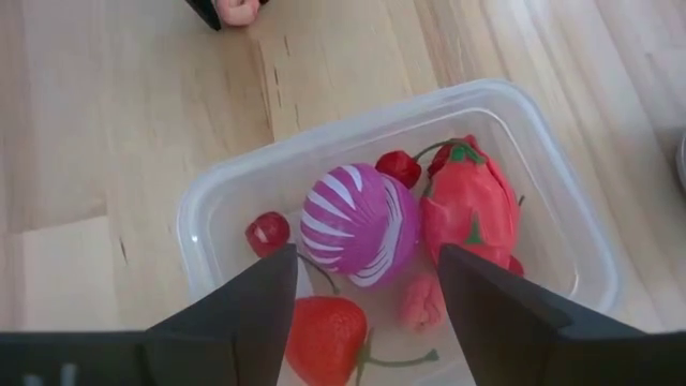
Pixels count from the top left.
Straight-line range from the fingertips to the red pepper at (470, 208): 7 cm.
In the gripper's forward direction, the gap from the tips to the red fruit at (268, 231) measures 6 cm.
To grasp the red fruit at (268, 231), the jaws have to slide left.
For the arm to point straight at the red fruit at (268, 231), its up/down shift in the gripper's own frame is 2 cm down.
